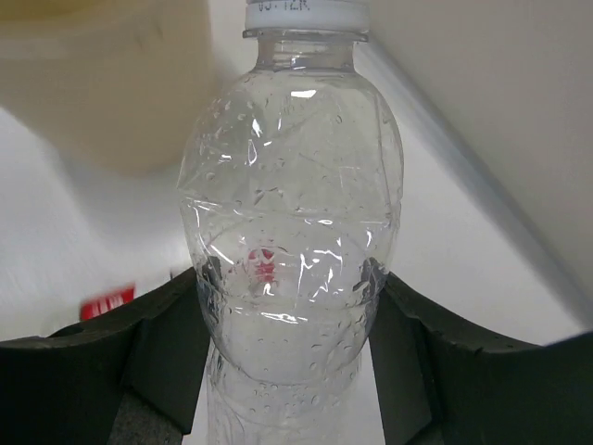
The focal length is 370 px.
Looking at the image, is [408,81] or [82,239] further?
[408,81]

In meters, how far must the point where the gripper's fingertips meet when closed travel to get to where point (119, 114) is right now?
0.240

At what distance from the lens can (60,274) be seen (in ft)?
1.311

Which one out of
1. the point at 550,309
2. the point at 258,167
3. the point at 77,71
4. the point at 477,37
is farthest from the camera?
the point at 550,309

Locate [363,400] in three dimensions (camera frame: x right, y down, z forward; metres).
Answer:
(0.066, 0.204, 0.407)

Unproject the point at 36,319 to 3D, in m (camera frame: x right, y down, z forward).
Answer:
(-0.287, 0.106, 0.384)

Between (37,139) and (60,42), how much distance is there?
0.951 ft

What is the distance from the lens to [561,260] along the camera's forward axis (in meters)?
0.487

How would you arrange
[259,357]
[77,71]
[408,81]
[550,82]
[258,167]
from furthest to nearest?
[408,81] → [550,82] → [77,71] → [258,167] → [259,357]

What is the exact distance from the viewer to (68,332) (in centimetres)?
7.7

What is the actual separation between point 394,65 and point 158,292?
0.532m

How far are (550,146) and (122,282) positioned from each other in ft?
1.669

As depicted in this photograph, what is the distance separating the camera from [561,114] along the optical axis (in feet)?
1.248

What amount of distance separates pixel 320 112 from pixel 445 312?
0.079 m

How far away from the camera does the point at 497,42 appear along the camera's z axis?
0.394 meters

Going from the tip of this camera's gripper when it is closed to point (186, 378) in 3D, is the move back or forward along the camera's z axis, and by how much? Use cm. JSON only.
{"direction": "back", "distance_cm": 4.0}

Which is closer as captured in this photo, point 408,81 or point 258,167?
point 258,167

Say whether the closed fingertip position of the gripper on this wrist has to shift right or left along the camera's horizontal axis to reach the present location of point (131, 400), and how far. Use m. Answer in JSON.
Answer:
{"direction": "left", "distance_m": 0.031}

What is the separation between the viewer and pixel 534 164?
1.450ft

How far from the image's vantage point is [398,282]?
11.4cm

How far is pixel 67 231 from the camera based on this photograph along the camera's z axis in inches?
16.27

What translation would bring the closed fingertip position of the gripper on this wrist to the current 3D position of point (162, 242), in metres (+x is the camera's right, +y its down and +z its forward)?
(-0.161, 0.007, 0.275)

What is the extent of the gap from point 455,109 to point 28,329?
22.76 inches

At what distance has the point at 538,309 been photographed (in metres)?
0.467

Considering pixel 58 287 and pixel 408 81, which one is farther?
pixel 408 81

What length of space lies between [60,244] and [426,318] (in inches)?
17.50

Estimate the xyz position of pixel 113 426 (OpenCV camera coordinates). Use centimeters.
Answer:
(-3.8, 4.2, 7.2)
